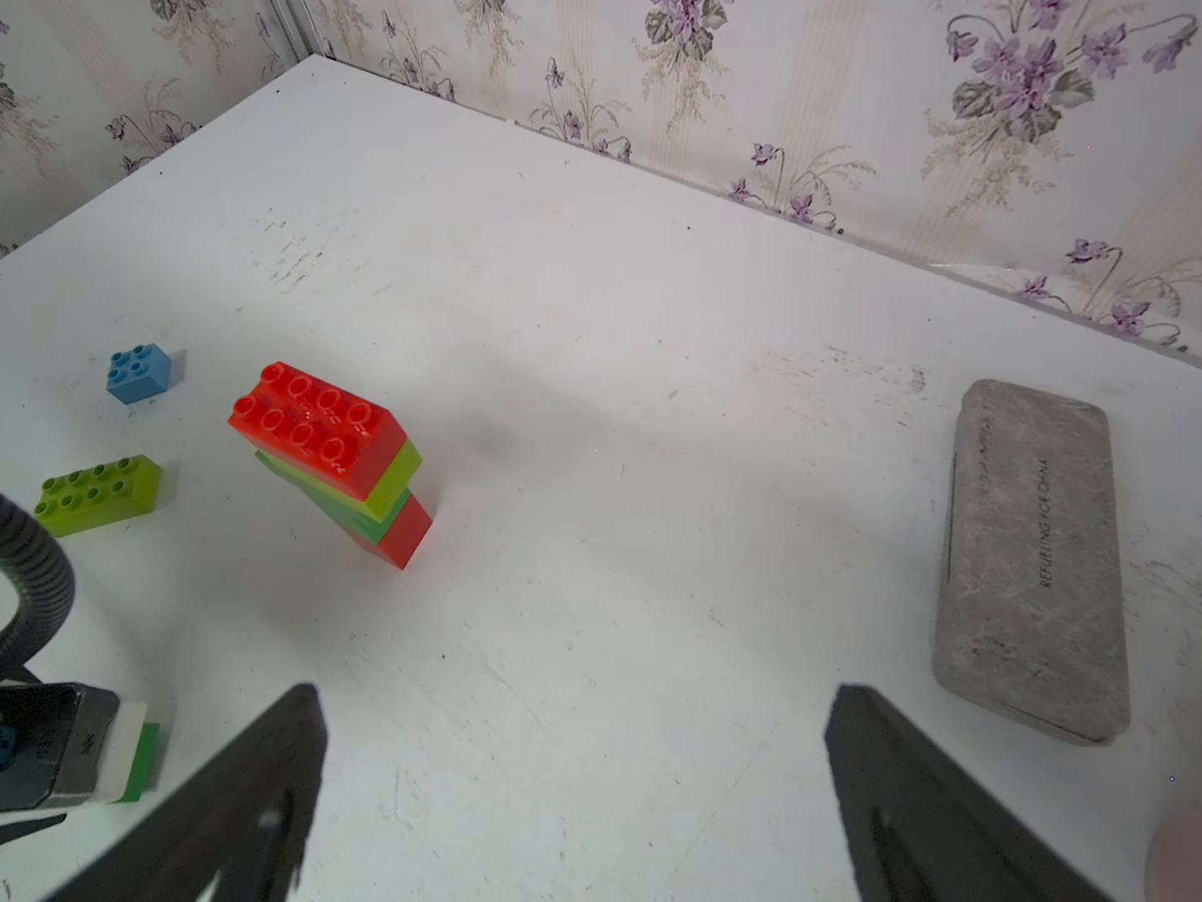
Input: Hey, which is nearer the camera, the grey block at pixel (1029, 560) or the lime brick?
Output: The grey block is nearer.
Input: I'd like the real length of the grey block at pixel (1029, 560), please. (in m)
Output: Roughly 0.163 meters.
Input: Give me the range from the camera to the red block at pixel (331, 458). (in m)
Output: Estimated at 0.212 meters.
